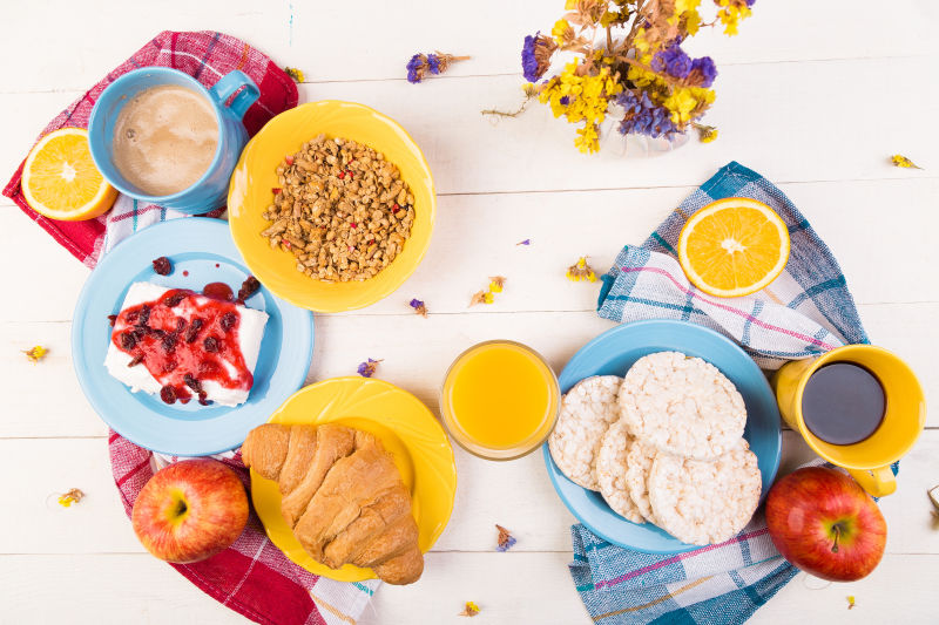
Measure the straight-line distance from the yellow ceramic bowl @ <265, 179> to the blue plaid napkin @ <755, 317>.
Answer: 13.8 inches
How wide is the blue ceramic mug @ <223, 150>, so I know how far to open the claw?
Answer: 3.5 inches
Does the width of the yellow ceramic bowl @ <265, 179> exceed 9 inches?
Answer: no
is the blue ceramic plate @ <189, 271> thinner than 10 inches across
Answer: yes
